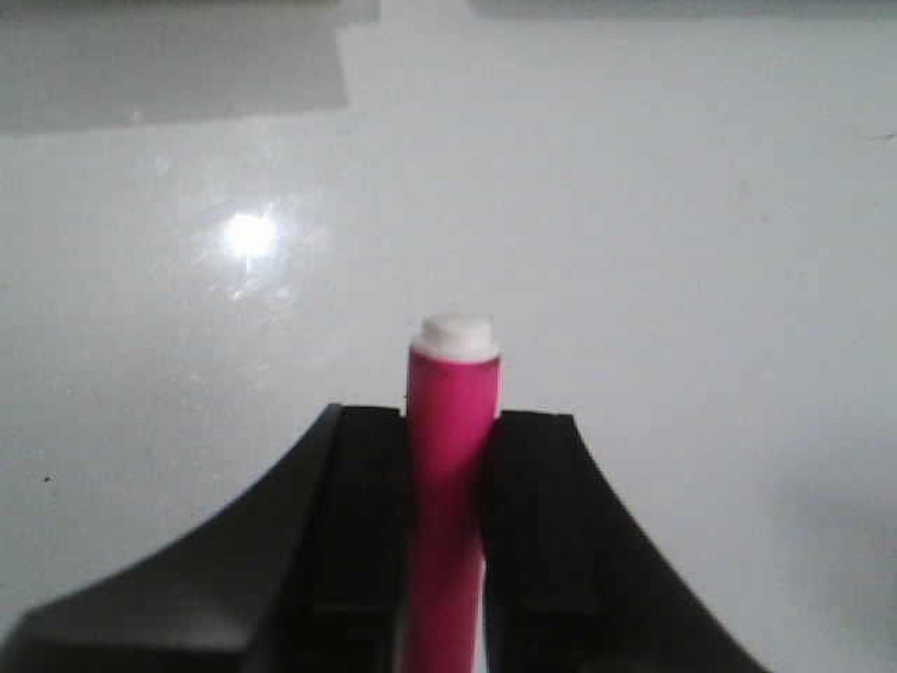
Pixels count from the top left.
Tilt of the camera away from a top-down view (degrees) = 20
